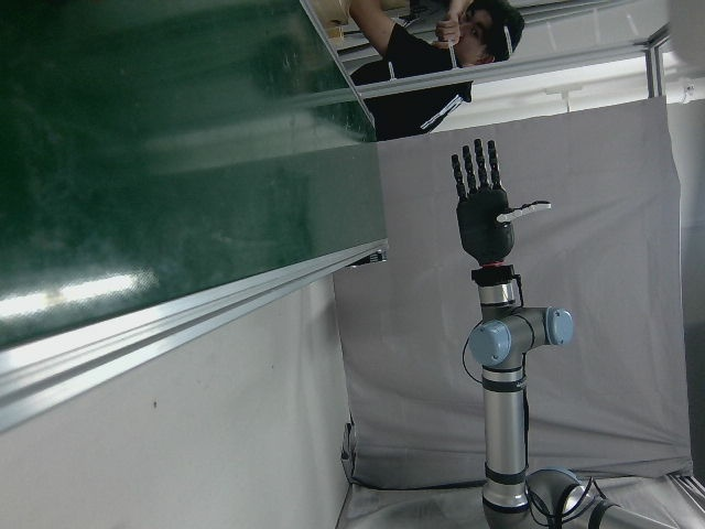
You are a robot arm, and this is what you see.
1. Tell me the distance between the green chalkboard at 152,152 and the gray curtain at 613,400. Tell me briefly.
About 1483 mm.
